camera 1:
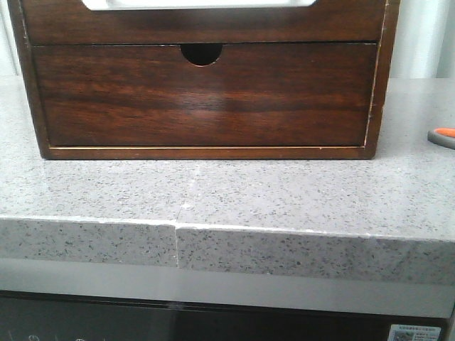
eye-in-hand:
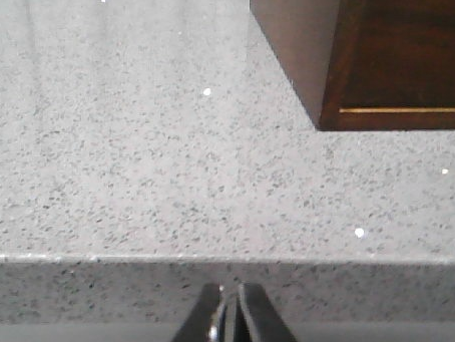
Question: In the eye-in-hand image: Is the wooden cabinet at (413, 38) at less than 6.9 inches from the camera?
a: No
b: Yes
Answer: a

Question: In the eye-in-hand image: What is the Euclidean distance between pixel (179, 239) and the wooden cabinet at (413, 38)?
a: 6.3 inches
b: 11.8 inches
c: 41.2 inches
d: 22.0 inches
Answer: a

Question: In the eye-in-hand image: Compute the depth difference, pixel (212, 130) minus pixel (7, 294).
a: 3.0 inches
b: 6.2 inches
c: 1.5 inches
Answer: a

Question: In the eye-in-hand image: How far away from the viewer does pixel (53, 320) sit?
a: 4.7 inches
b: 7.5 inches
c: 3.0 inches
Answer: b

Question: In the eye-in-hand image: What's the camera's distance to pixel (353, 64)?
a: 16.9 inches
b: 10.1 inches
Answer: b

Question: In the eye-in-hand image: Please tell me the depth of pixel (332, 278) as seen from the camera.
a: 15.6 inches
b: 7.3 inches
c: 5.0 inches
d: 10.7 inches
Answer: b

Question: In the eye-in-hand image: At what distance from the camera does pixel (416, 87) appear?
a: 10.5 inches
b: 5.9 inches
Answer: a

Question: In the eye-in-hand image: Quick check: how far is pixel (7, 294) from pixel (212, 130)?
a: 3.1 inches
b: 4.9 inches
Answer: b

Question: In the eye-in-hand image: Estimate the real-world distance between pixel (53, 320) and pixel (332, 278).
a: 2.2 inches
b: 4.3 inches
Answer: b

